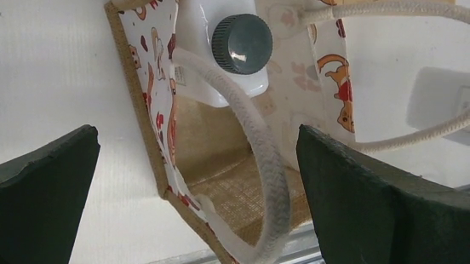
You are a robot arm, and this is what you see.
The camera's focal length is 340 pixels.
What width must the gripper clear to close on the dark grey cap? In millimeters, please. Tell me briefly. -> About 36 mm across.
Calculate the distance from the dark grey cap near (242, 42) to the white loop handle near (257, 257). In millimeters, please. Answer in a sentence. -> It's about 110 mm.
